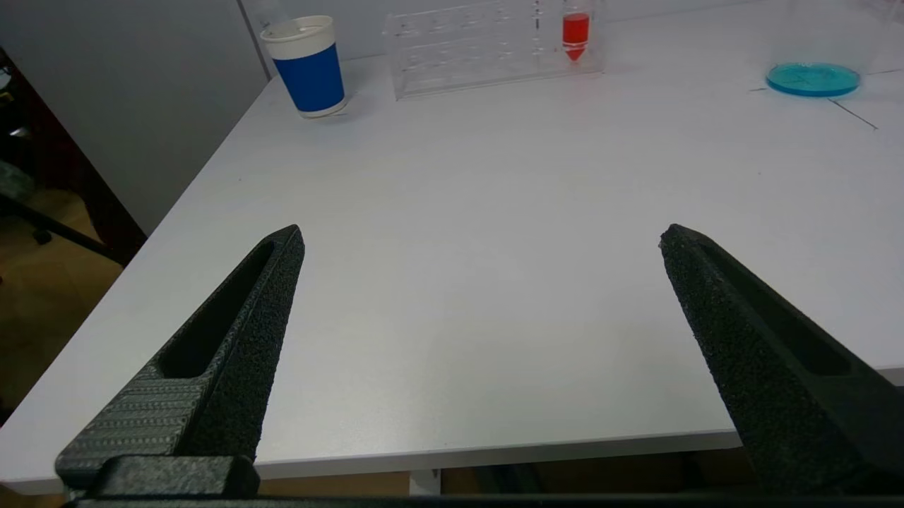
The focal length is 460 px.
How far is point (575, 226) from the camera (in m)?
0.320
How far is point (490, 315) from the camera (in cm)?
27.2
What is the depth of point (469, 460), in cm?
21.9
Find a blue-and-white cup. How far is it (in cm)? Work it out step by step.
Location: (299, 39)
Opposite edges: (280, 72), (338, 62)
Size in pixels = √((338 - 280)² + (72 - 62)²) = 59 px
Real size ≈ 6.4 cm
Depth = focal length · real size / size in pixels = 460 · 6.4 / 59 = 49.9 cm
